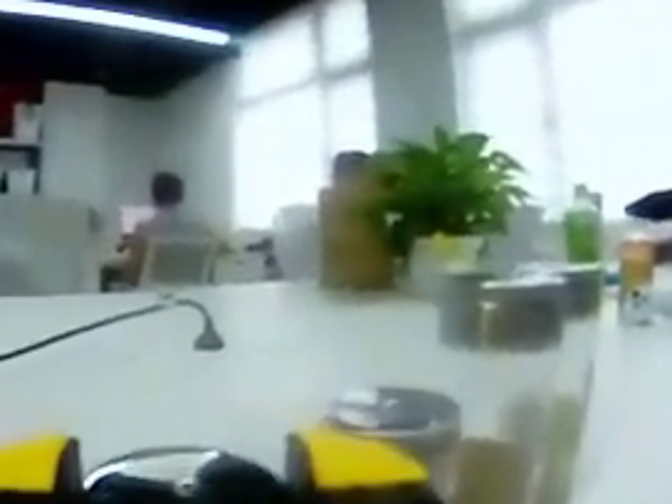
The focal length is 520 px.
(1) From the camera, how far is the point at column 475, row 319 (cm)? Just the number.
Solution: 19.7
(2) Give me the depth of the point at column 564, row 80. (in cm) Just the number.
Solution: 247.1
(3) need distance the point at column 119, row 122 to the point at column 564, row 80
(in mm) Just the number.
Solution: 4576
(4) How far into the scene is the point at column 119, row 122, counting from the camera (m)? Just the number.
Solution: 5.193
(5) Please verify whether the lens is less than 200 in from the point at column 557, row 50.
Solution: yes
